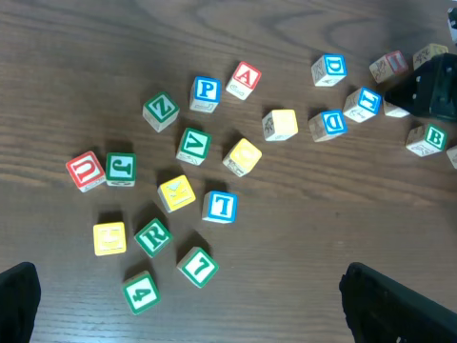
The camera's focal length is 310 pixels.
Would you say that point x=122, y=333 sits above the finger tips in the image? no
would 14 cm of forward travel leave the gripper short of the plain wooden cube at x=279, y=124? yes
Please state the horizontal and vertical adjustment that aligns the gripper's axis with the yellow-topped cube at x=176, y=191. left: 1 cm, down: 9 cm
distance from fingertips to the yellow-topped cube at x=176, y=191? ~23 cm
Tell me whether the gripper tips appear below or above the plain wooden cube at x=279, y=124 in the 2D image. below
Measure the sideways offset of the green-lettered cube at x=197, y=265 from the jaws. right: 1 cm
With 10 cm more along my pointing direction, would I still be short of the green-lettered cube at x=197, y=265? yes
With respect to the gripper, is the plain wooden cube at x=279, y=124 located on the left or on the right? right
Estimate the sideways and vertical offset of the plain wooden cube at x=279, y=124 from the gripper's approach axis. right: 11 cm, down: 4 cm
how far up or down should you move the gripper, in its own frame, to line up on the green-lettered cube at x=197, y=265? down: 15 cm
